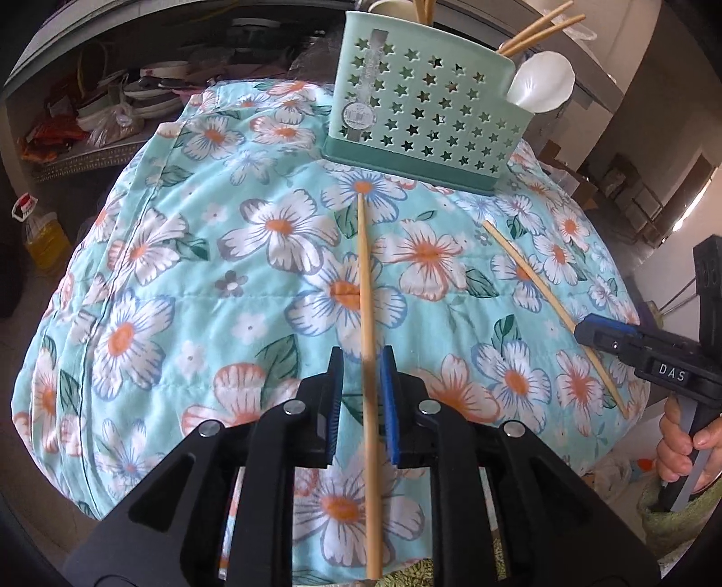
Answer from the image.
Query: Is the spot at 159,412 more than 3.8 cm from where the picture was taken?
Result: Yes.
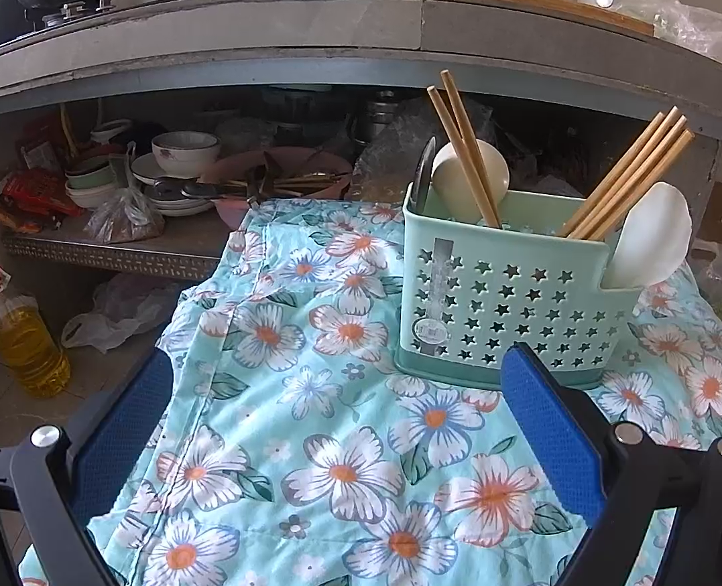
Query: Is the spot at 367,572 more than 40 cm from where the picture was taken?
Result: No.
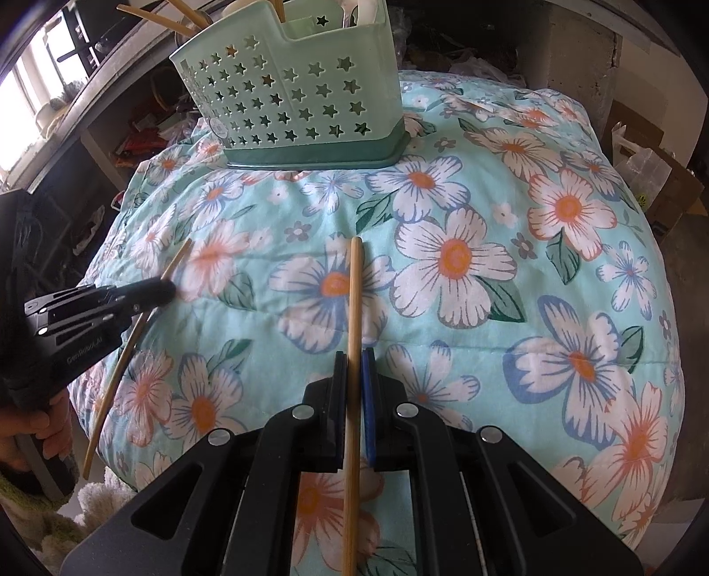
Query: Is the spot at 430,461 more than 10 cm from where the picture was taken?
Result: No.
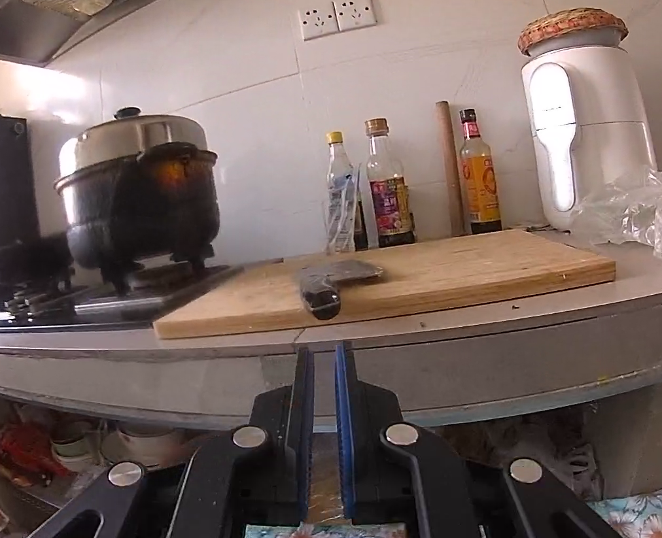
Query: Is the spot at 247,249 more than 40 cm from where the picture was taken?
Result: Yes.
